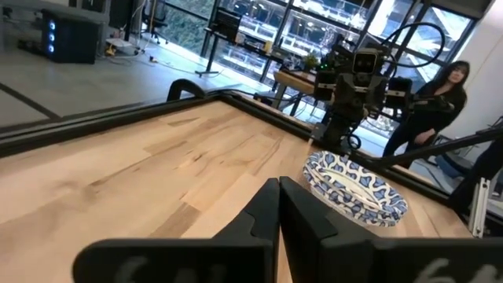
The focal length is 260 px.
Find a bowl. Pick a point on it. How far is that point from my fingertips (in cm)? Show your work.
Where the fingertips would meet: pixel (277, 188), depth ≈ 11.0 cm
Bowl: pixel (346, 199), depth ≈ 37.8 cm
Forward = object depth − fingertip depth = 37.8 − 11.0 = 26.8 cm
Right of the fingertips ≈ 12.8 cm
Down from the fingertips ≈ 6.3 cm
Distance = √(forward² + right² + down²) = √(26.8² + 12.8² + 6.3²) = 30.4 cm
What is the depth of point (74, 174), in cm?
31.1
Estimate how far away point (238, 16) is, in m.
4.210
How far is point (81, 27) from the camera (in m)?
2.853
